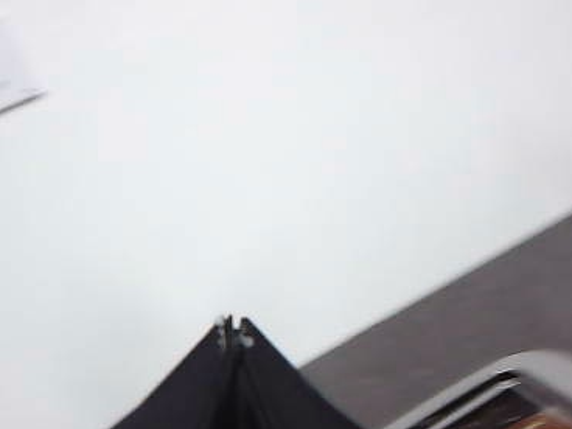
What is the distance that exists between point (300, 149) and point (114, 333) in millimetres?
319

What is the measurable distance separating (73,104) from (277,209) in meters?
0.280

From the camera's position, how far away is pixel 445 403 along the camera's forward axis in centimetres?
56.1

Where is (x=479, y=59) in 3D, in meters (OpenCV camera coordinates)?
(0.248, -0.200, 0.929)

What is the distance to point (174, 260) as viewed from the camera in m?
0.851

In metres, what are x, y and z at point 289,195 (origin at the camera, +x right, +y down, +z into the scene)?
(0.005, -0.024, 0.885)

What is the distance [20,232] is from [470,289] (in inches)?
23.68

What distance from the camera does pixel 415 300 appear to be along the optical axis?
3.290ft

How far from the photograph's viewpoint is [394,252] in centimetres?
97.5

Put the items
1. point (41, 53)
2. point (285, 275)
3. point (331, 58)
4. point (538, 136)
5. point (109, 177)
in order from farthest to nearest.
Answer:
point (538, 136), point (285, 275), point (331, 58), point (109, 177), point (41, 53)

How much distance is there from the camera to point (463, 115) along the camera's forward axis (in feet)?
3.100

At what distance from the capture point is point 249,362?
0.362ft

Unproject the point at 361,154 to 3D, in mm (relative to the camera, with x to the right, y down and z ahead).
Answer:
(95, -76, 905)

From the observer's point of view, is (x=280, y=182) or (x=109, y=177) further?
(x=280, y=182)

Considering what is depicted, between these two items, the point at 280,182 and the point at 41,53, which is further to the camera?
the point at 280,182

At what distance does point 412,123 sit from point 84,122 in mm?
415

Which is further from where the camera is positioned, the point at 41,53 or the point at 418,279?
the point at 418,279

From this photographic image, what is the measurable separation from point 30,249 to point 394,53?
0.495 meters

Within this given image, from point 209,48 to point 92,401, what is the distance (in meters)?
0.451

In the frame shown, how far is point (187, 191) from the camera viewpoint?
32.73 inches

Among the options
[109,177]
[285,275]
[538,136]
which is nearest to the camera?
[109,177]

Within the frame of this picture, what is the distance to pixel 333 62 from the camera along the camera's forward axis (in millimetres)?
858

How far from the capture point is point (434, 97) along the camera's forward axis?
0.921 metres
